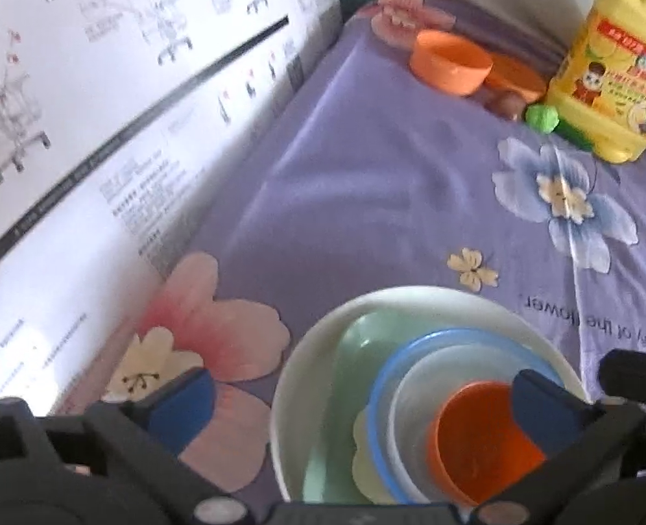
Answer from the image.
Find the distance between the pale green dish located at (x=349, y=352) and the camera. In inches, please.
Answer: 10.1 inches, roughly.
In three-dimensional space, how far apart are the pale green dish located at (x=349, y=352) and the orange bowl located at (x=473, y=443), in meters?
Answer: Around 0.082 meters, point to point.
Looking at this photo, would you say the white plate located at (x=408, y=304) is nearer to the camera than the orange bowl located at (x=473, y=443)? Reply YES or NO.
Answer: NO
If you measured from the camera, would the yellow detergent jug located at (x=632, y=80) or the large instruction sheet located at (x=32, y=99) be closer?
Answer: That's the large instruction sheet.
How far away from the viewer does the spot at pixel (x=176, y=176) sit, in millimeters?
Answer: Looks like 325 millimeters.
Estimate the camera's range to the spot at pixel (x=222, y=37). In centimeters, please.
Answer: Maybe 36.9 centimeters.
